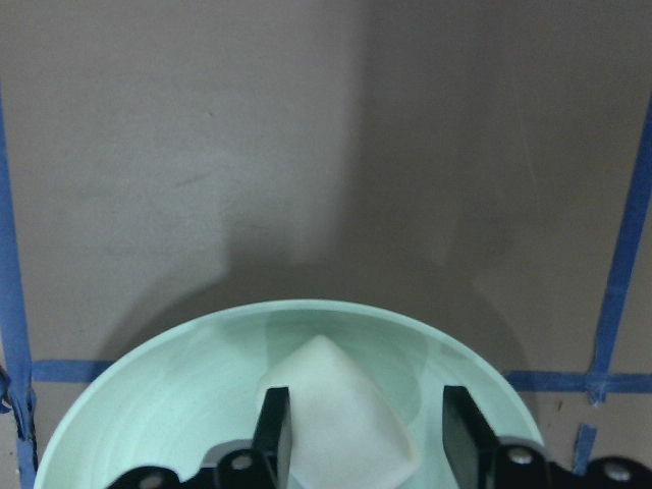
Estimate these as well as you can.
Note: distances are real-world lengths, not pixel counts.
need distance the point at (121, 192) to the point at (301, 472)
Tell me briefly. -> Just about 0.12 metres.
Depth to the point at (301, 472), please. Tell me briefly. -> 0.17 metres.
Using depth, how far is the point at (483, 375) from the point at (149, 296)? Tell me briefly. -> approx 0.13 metres
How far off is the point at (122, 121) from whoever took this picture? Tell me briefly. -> 0.16 metres or so.
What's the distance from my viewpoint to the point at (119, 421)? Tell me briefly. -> Close to 0.18 metres.
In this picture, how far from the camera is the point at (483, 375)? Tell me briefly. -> About 0.18 metres.
